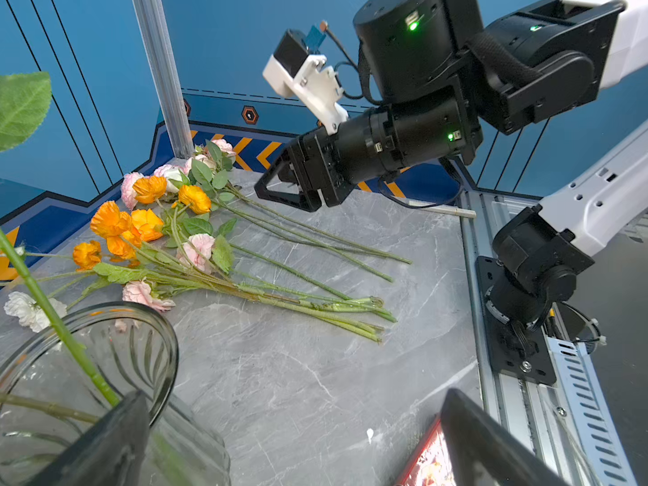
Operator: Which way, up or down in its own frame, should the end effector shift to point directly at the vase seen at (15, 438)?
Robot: down
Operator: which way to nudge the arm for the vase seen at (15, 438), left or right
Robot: left
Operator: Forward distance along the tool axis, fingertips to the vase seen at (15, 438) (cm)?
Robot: 3 cm
